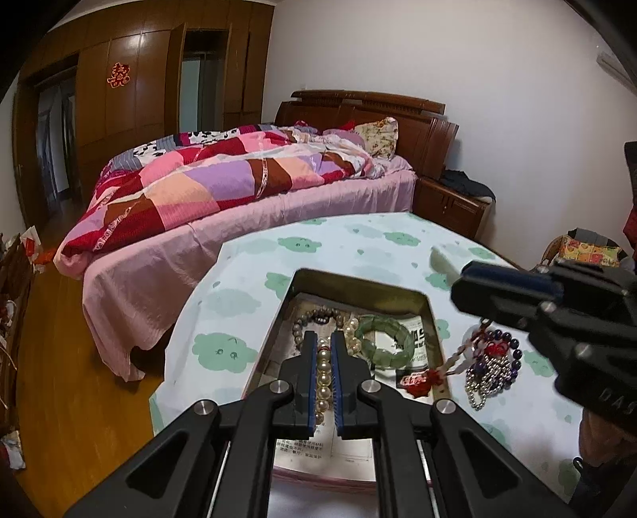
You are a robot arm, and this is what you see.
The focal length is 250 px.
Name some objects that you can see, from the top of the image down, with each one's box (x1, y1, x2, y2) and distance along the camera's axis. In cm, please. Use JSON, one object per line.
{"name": "bed", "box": [82, 90, 458, 381], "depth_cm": 58.0}
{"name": "floral pillow", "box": [354, 117, 398, 160], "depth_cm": 156.6}
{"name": "patchwork quilt", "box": [56, 125, 382, 262], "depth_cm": 66.2}
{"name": "wooden nightstand", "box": [412, 177, 489, 239], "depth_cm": 149.4}
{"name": "green jade bracelet", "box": [354, 315, 415, 369], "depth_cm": 20.1}
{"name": "red tassel", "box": [426, 369, 443, 386], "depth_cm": 18.3}
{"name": "red tassel", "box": [406, 379, 432, 398], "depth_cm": 19.1}

